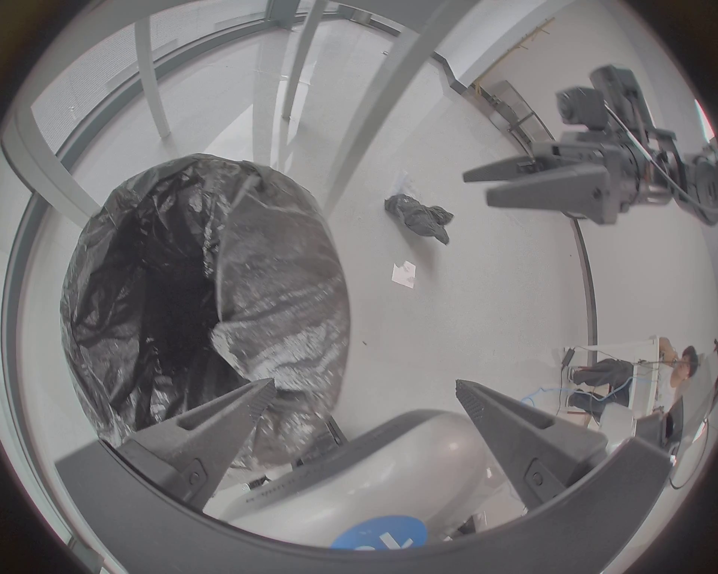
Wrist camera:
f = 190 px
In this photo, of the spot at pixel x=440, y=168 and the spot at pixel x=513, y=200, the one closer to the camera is the spot at pixel x=513, y=200.
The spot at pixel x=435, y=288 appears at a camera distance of 0.492 meters.
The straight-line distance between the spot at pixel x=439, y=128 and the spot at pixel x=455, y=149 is 0.134 meters.
